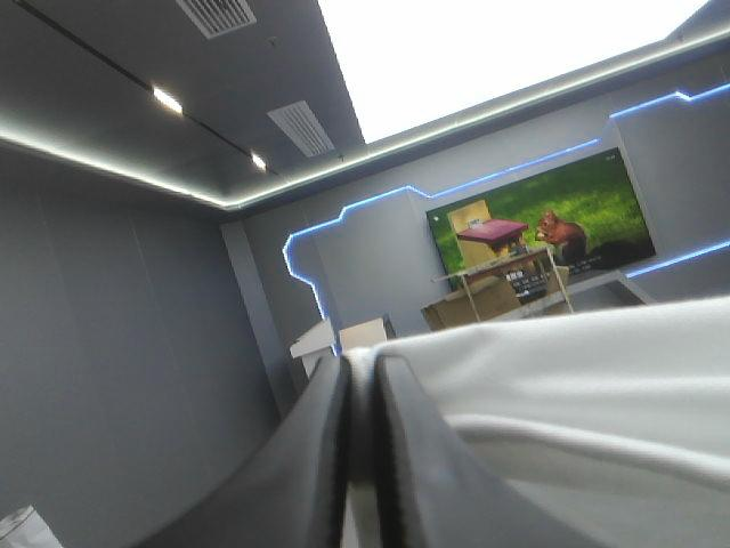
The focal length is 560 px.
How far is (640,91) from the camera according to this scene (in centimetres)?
438.7

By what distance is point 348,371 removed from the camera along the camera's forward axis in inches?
4.22

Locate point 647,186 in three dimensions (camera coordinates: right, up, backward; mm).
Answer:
(2144, 443, -4256)

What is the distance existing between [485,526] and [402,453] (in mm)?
19

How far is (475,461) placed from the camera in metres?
0.078

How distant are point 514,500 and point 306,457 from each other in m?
0.028

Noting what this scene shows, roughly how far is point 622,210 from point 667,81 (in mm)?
1074

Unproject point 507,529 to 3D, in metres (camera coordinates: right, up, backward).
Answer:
(0.016, -0.030, -0.061)

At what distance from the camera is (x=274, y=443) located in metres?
0.082

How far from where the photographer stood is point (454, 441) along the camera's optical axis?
0.083 metres

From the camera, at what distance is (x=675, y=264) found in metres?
4.119

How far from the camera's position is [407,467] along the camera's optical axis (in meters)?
0.076

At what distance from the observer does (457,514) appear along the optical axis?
6.4 cm

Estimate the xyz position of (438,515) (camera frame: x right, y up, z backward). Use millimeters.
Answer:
(9, -30, -64)

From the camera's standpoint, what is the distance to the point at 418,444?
8.1cm
